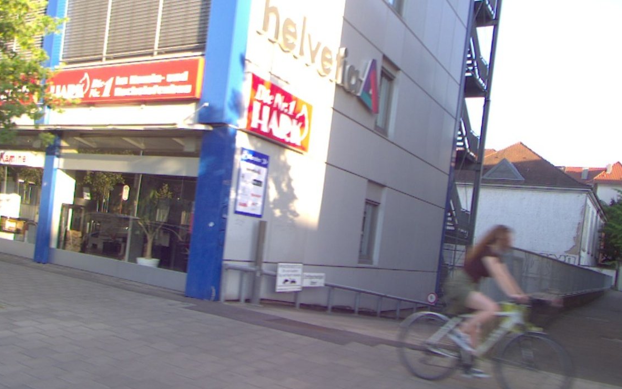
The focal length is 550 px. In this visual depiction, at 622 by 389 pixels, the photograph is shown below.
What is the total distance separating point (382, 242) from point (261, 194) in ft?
20.6

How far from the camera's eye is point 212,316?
325 inches

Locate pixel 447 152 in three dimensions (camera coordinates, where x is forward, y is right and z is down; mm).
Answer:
(20688, 5042, -1472)

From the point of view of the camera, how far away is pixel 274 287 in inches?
448

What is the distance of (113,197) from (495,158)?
4505 centimetres

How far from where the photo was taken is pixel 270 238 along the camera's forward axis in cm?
1119

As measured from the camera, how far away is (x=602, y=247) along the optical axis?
211 feet

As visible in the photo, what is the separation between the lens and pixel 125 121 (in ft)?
36.7

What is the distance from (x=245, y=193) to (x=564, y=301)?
424 inches

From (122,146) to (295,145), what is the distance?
4736 millimetres

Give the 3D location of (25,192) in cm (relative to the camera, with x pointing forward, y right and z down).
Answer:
(1658, -876, -5)

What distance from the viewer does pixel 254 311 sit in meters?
9.48

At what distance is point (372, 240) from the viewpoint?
52.8 ft

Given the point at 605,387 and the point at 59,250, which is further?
the point at 59,250

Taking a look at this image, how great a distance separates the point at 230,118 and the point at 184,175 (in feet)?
5.30

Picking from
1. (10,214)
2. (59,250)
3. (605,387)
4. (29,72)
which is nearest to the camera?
(605,387)

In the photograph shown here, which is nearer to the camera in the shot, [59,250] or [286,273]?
[286,273]

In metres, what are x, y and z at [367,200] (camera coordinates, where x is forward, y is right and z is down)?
(15.33, 1.56, 0.17)

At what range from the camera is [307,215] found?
12396 millimetres

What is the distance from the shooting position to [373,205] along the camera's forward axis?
15.9 metres

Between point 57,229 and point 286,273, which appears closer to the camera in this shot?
point 286,273

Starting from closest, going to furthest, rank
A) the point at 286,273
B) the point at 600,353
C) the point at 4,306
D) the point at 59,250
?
the point at 4,306
the point at 600,353
the point at 286,273
the point at 59,250

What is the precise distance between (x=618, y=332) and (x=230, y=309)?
377 inches
